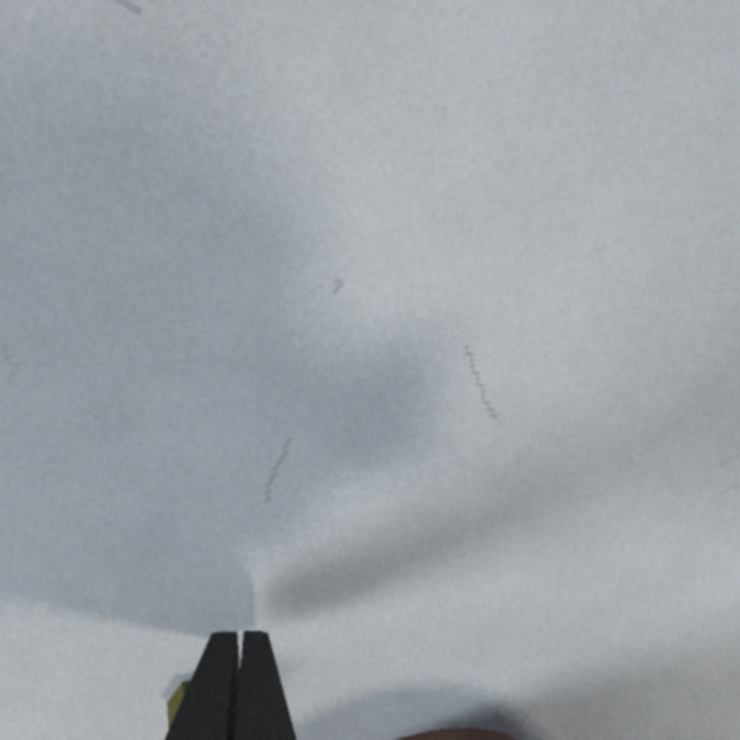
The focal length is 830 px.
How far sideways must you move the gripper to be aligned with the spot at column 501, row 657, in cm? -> 4.4 cm to the right, more or less.
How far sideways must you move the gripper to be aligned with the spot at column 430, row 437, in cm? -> 2.7 cm to the right, more or less.
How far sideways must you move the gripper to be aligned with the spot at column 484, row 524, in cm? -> 3.7 cm to the right, more or less.
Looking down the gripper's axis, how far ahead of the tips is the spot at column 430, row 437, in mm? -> The spot at column 430, row 437 is 9 mm ahead.
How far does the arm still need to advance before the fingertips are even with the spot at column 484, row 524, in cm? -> 1.2 cm ahead.
